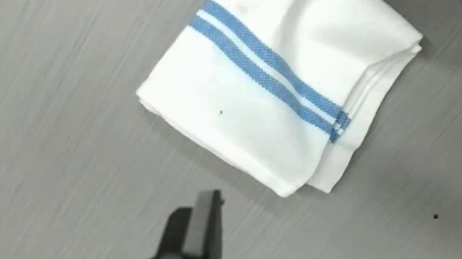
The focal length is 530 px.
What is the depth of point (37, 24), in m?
0.389
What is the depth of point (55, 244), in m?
0.468
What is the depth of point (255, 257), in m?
0.475
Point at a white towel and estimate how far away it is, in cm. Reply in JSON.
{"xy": [269, 82], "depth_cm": 38.9}
